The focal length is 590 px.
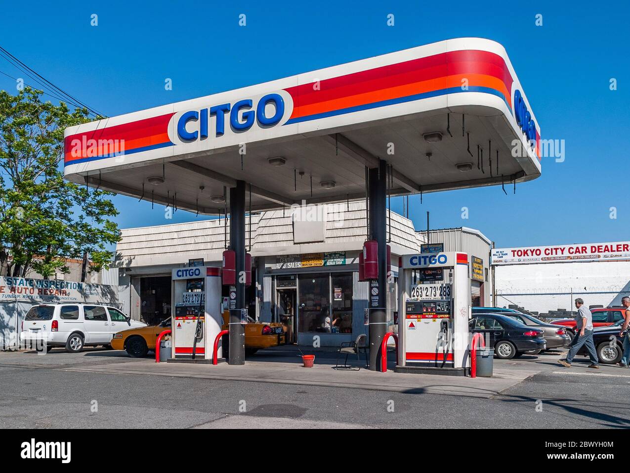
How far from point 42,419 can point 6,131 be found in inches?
805

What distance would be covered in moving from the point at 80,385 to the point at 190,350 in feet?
16.5

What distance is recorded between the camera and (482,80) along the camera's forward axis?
35.2 ft

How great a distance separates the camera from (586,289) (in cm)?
4006

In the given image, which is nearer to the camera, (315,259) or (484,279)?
(315,259)

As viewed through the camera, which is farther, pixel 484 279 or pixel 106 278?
pixel 484 279

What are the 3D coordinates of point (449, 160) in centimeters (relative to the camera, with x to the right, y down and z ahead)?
(338, -191, 1490)

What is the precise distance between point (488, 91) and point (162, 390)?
813 cm

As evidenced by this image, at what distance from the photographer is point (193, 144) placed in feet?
45.1

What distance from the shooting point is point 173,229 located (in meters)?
28.9

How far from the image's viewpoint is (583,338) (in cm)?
1529

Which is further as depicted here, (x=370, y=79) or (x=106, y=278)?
(x=106, y=278)

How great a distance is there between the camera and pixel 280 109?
41.7ft

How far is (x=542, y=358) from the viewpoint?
58.3 feet

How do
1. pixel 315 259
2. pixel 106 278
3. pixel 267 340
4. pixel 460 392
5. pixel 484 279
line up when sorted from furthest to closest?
1. pixel 484 279
2. pixel 106 278
3. pixel 315 259
4. pixel 267 340
5. pixel 460 392

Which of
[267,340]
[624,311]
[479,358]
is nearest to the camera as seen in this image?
[479,358]

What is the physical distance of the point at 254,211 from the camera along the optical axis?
22.9 metres

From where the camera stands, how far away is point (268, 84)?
13043 millimetres

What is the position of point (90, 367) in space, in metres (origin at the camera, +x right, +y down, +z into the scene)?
(-6.00, 3.49, 15.84)

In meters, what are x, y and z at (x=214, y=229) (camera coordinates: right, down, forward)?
(-4.70, -0.31, 27.67)

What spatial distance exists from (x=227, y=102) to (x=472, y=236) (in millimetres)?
25276

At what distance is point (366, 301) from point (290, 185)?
7139mm

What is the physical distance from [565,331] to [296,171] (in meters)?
10.2
